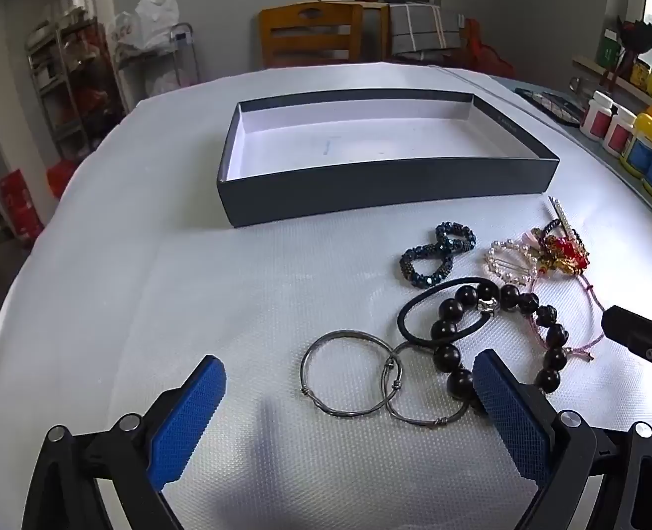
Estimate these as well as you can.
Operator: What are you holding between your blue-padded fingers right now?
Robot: nothing
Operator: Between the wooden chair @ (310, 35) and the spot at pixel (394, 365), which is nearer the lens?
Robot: The spot at pixel (394, 365)
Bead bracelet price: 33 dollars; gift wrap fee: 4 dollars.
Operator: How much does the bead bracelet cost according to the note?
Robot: 33 dollars
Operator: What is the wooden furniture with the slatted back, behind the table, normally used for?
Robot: sitting on
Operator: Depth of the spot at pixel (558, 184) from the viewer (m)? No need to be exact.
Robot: 0.25 m
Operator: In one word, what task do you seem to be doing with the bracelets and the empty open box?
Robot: tidying
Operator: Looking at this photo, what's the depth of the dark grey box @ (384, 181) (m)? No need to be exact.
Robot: 0.21 m
